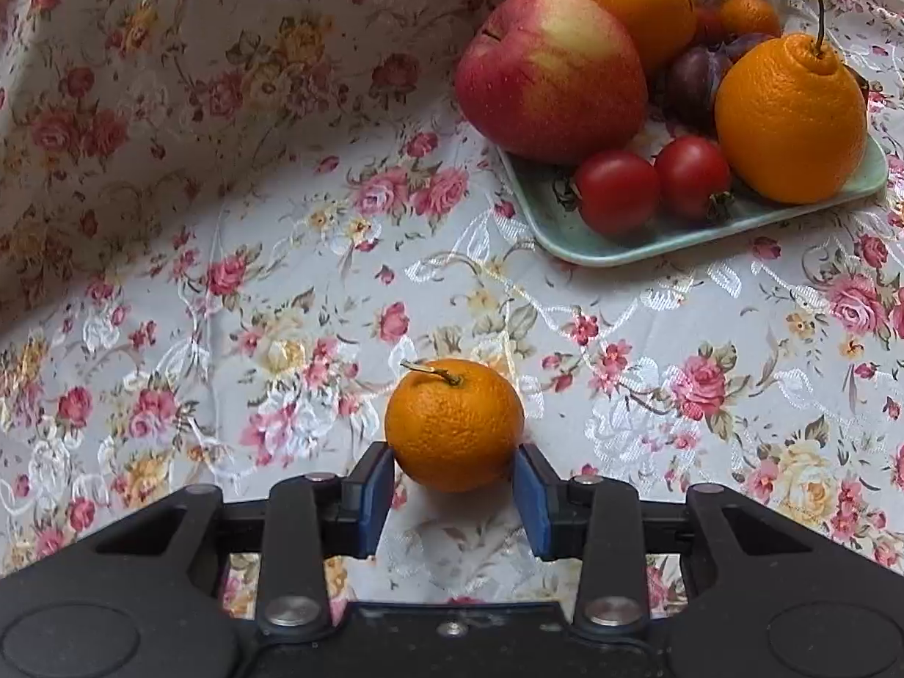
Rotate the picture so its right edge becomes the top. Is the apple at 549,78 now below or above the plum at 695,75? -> Below.
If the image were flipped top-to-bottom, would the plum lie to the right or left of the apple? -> Right.
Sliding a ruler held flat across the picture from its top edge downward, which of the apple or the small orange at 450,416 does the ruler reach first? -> The apple.
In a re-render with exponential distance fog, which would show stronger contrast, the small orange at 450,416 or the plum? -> The small orange.
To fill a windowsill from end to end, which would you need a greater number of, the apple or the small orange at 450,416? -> The small orange.
